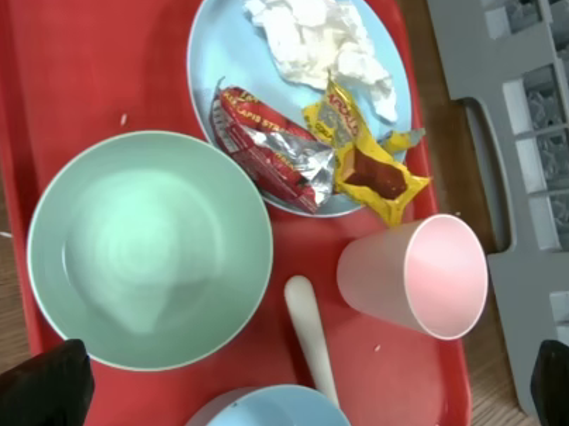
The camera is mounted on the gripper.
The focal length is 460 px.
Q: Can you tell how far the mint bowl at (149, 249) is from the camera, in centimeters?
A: 27.3 cm.
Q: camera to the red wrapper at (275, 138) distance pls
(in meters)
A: 0.264 m.
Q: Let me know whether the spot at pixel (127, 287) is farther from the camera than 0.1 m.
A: Yes.
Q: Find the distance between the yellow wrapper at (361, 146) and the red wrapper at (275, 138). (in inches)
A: 2.4 in.
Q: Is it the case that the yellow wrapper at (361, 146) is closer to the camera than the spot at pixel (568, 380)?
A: No.
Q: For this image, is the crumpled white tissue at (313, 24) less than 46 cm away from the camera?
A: Yes.
